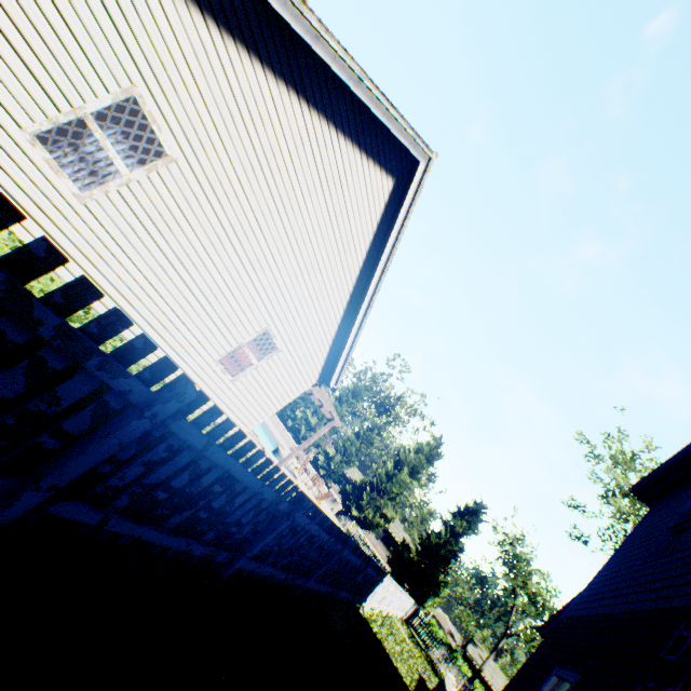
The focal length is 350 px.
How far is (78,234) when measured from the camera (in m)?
5.35

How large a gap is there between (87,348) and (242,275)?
599 centimetres

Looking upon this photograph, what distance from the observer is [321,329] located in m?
9.84

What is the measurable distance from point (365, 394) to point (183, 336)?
119ft

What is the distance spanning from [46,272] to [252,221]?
5857 mm

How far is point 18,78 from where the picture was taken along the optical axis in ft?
13.7

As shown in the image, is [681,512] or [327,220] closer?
[681,512]

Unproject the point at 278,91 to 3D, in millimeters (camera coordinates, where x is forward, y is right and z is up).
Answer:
(5879, -1148, 4327)

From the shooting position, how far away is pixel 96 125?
479 cm

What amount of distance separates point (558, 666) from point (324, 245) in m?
8.35

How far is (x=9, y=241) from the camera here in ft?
14.9

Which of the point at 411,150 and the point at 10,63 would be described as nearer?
the point at 10,63

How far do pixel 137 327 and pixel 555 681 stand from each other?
8.59 m

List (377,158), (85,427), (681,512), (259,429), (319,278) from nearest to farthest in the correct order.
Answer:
1. (85,427)
2. (681,512)
3. (377,158)
4. (319,278)
5. (259,429)

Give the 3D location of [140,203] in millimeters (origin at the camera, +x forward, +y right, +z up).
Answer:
(5605, -3319, 2303)

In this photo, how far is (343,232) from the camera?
839cm

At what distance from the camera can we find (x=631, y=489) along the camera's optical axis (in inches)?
305

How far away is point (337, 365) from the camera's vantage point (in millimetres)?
10570

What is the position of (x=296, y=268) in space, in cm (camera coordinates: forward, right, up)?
(814, -116, 182)

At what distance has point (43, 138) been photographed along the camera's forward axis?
15.9ft

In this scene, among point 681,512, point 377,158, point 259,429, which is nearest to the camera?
point 681,512

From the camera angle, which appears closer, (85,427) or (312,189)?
(85,427)

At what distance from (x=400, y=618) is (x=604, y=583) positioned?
21.3 meters
